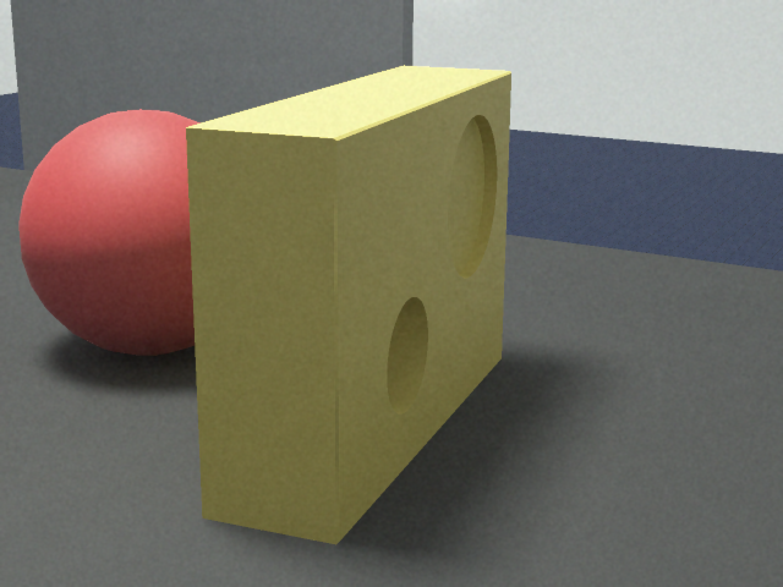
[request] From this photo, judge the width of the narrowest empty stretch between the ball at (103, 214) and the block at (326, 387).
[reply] 0.03 metres
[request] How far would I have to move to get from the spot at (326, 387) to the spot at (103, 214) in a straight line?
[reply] 0.10 metres
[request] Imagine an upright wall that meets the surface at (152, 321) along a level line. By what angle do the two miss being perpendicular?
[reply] 63 deg
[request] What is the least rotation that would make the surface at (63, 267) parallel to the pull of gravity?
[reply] 0 deg
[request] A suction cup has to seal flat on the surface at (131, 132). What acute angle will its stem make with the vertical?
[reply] 24 deg
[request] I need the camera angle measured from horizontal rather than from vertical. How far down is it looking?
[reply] 17 deg
